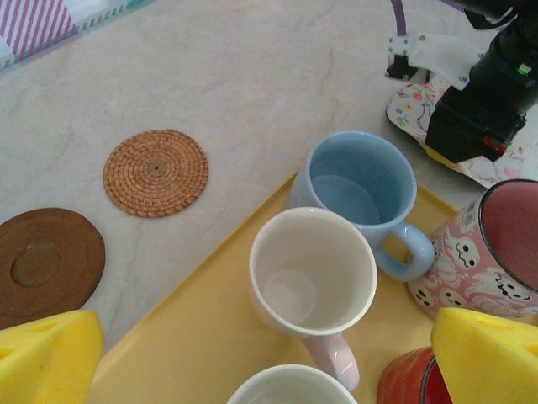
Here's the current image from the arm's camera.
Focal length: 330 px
To land the fingertips on the red cup located at x=412, y=379, translate the gripper 9.5 centimeters to the right, 12.3 centimeters down and 7.2 centimeters forward.
The pink patterned cup located at x=484, y=269 sits 21.4 centimeters from the camera.
With the gripper as reference, the pink patterned cup located at x=484, y=269 sits to the right.
Along where the gripper points, the separation between its tips and the blue cup located at x=356, y=176 is 24.4 centimeters.
The lateral shift required before the jaws line up with the blue cup located at x=356, y=176 is 9.3 centimeters to the right.
Relative to the jaws, the side-to-side position of the brown coaster located at x=155, y=174 is 11.2 centimeters to the left.
